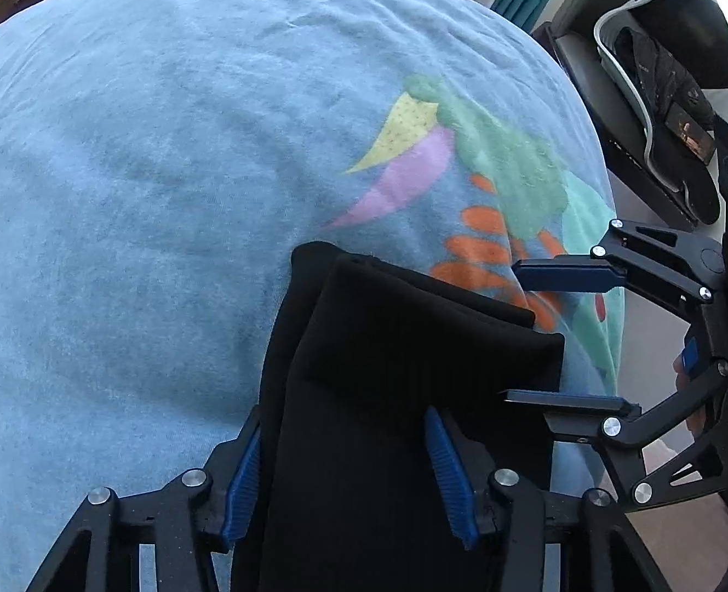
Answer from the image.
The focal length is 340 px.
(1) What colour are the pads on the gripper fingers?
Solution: Dark blue.
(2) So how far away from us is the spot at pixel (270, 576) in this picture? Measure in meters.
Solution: 0.084
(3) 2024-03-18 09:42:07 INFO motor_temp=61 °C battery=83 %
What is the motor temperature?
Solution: The motor temperature is 61 °C.
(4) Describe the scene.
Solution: A piece of folded black fabric lies on a blue cloth printed with colorful leaf-like shapes. Two black grippers with blue pads reach in, one from the bottom and one from the right. Some dark items sit in the background at the top right.
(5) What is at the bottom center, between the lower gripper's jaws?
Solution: It is a piece of folded black fabric.
